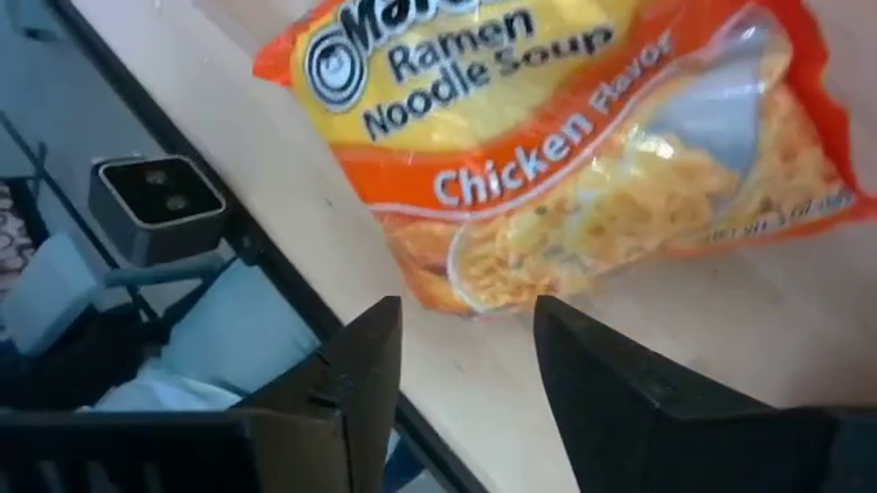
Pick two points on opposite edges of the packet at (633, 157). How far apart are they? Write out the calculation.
Real span ≈ 12.7 cm
Opposite edges: (337, 157), (848, 157)
Apparent span = 848 - 337 = 511 px
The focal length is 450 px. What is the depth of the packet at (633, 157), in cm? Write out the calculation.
Distance = focal length · real span / apparent span = 450 · 12.7 / 511 = 11.2 cm
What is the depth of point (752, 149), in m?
0.100
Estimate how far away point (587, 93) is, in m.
0.110
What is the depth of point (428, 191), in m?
0.124
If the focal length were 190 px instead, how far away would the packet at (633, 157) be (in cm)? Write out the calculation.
Distance = focal length · real span / apparent span = 190 · 12.7 / 511 = 4.7 cm
